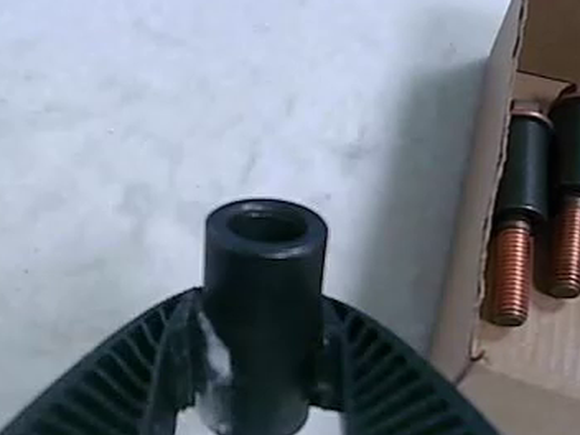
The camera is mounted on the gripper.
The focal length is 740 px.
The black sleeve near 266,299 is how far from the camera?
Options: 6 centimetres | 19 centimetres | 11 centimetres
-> 11 centimetres
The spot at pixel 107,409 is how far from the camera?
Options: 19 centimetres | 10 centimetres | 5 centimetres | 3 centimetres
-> 10 centimetres
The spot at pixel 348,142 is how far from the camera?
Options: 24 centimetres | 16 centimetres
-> 24 centimetres
